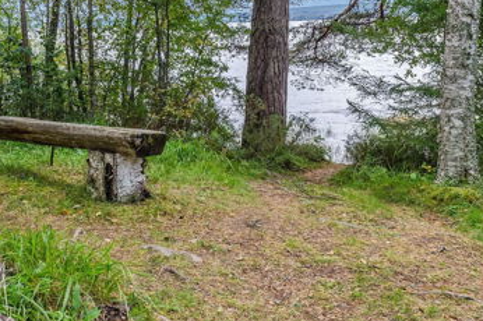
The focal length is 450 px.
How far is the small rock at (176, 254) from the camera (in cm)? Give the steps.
Opposite edges: (143, 246), (202, 260)
True span ≈ 39.2 cm
Span in pixels = √((202 − 143)² + (260 − 246)²) = 61 px
Depth = focal length × true span / span in pixels = 450 × 39.2 / 61 = 289.2 cm
